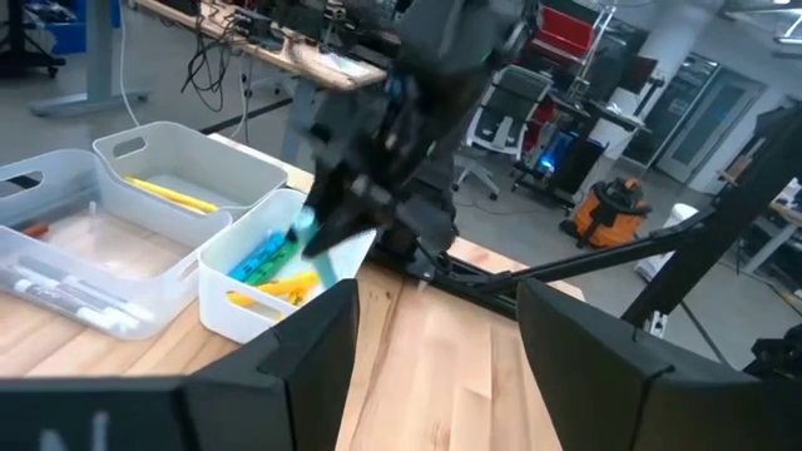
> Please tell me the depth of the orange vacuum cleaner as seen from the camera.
121.7 inches
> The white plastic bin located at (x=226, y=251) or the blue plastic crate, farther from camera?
The blue plastic crate
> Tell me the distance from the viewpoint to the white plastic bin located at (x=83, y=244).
16.9 inches
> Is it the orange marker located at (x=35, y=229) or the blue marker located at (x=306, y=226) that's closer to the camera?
The blue marker
